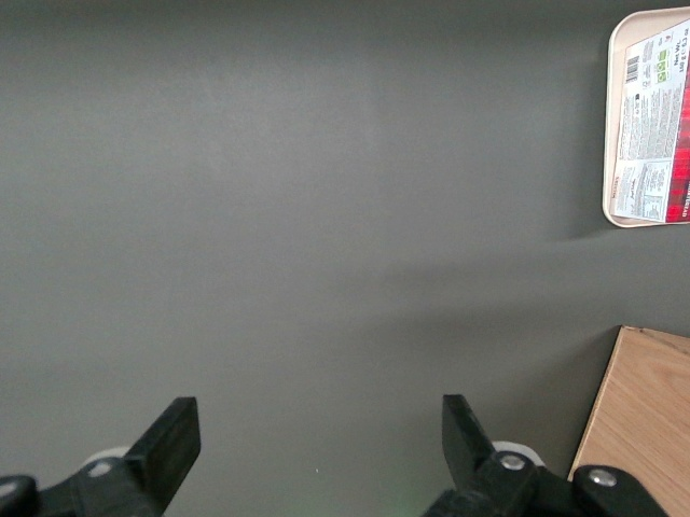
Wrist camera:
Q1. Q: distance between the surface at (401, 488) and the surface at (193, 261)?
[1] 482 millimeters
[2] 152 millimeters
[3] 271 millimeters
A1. 1

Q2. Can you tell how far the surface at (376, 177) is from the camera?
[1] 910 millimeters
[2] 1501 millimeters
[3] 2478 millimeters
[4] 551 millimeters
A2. 4

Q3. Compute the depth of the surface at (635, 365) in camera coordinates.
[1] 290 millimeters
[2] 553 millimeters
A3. 2

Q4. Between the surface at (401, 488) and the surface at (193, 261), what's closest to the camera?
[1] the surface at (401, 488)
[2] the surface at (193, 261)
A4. 2

